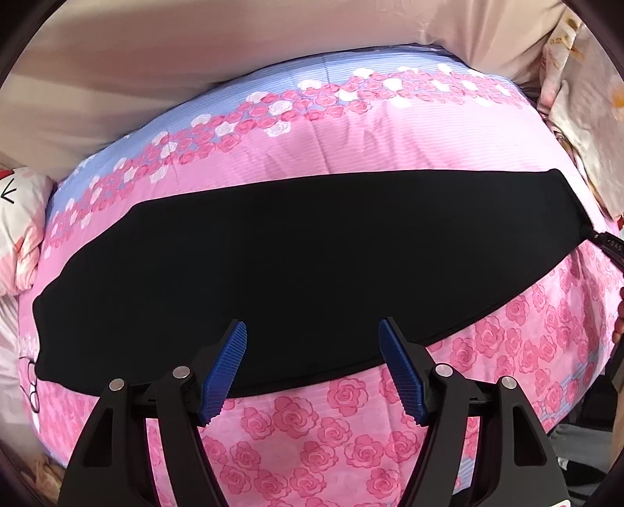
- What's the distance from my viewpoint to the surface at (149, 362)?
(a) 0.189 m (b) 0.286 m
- a
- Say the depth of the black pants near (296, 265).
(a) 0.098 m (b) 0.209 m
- b
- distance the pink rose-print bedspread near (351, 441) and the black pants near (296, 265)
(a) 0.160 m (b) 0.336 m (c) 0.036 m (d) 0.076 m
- a
